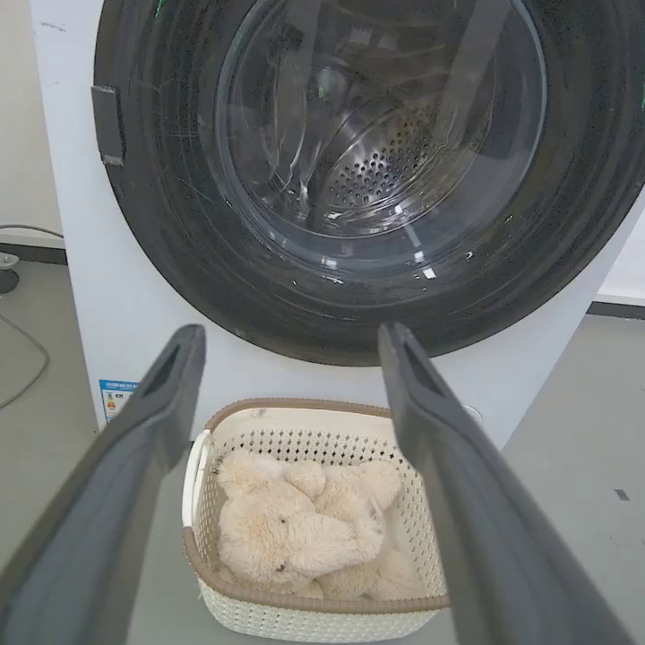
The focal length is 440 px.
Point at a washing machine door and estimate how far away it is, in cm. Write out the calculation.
Location: (609, 180)
Opposite edges: (110, 183), (644, 183)
Apparent size = 644 - 110 = 534 px
Real size ≈ 49.9 cm
Depth = focal length × real size / apparent size = 440 × 49.9 / 534 = 41.1 cm
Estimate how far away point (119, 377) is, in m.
0.578
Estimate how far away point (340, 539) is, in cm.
45.0
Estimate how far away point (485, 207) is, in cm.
48.1
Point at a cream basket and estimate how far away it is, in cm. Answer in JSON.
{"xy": [206, 591], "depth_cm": 41.2}
